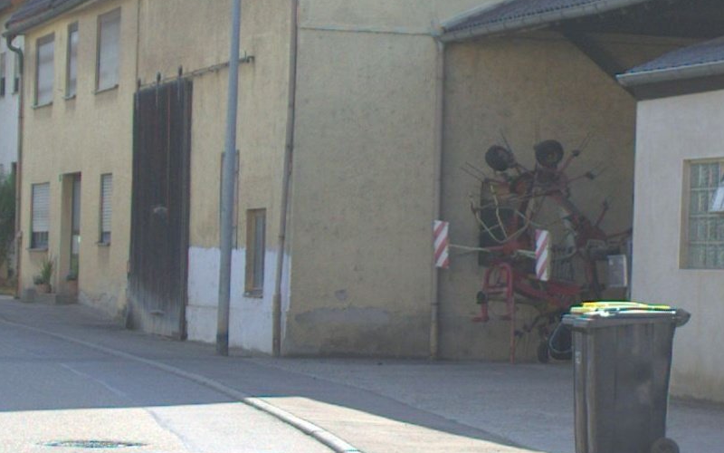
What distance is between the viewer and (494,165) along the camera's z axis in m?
40.9

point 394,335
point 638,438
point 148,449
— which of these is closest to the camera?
point 638,438

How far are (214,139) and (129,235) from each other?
722cm

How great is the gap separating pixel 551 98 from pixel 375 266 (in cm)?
327

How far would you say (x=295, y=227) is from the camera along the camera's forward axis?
41.4 m

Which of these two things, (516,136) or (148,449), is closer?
(148,449)

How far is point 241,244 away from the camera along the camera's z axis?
44.6 meters

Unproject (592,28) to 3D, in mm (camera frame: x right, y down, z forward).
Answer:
(3027, -2576, 40947)

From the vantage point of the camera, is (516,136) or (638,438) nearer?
(638,438)

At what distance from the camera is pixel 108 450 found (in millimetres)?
22210

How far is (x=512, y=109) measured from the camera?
41.0 metres

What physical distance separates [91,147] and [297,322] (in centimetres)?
1590

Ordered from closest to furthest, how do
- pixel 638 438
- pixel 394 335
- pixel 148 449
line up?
pixel 638 438
pixel 148 449
pixel 394 335

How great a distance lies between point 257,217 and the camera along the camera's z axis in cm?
4038

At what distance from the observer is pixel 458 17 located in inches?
1605

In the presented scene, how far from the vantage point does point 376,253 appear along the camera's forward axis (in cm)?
4049

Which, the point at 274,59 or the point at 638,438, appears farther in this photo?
the point at 274,59

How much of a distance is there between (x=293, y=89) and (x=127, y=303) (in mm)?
11425

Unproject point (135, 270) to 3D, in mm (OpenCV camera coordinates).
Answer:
(-3801, 729, 51977)

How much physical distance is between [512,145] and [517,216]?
0.98 metres

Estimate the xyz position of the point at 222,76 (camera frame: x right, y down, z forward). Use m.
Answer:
(-2.06, -2.20, 45.89)

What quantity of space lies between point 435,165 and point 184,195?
8.09m

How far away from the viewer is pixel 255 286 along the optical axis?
40.4m
